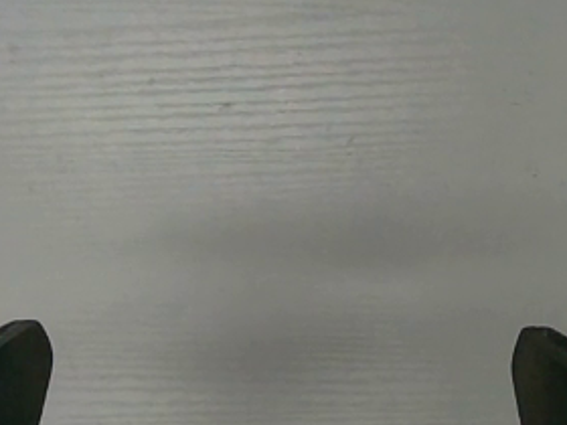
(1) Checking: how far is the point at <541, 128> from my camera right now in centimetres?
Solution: approx. 28.1 centimetres
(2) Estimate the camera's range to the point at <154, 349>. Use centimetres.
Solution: approx. 28.3 centimetres
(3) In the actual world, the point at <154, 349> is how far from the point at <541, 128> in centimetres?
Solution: approx. 15.9 centimetres
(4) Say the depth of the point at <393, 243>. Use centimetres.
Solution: approx. 28.2 centimetres
